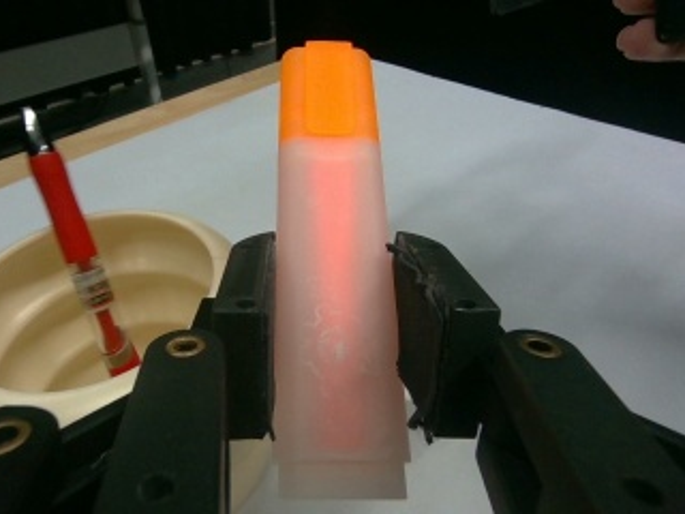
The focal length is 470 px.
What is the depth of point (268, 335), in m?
0.08
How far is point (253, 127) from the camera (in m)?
0.45
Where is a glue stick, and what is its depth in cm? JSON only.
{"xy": [339, 392], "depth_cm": 8.1}
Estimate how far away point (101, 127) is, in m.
0.51
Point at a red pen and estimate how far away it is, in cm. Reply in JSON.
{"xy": [46, 163], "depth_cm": 15.5}
